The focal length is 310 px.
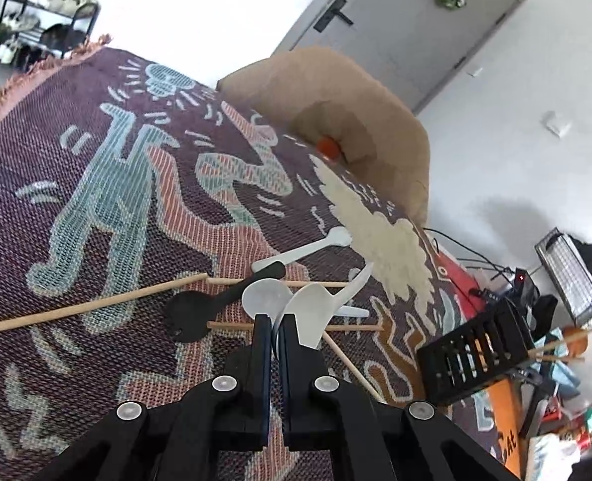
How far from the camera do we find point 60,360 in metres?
0.112

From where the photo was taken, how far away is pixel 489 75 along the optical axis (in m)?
1.199

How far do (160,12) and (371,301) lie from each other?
5.525 ft

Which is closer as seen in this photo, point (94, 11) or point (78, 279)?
point (78, 279)

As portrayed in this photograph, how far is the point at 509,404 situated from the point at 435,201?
1.001 meters

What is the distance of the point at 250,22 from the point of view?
4.117 feet

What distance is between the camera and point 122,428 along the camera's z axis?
55 mm

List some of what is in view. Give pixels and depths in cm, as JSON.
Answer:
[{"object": "white plastic spoon", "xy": [318, 308], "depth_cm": 15.1}, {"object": "white utensil", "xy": [305, 248], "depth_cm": 30.3}, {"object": "black spork", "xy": [196, 316], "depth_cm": 18.2}, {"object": "patterned cloth", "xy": [21, 216], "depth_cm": 13.5}]

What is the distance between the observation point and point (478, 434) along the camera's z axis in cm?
29.7

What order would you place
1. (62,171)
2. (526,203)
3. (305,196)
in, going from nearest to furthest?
1. (62,171)
2. (305,196)
3. (526,203)

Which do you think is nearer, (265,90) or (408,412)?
(408,412)

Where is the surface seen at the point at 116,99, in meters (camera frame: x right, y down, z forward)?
(-0.189, -0.152, 0.263)

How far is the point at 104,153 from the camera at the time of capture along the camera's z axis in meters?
0.212

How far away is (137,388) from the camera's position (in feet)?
0.435

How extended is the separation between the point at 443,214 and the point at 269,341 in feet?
4.235

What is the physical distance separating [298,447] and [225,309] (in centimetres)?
14.1

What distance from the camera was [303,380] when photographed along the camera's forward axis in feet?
0.281

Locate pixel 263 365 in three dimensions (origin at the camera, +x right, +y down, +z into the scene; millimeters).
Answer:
(-10, 40, 91)
